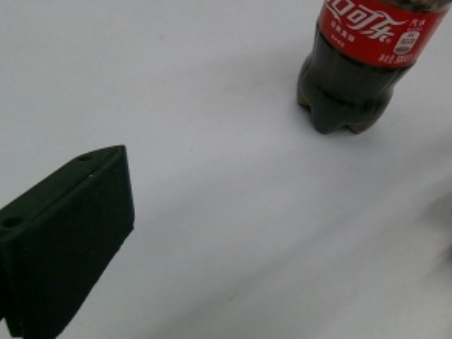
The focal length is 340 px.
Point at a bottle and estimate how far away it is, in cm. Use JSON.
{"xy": [386, 2], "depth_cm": 15.4}
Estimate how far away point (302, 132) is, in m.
0.230
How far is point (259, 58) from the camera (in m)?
0.268
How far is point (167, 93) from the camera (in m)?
0.229
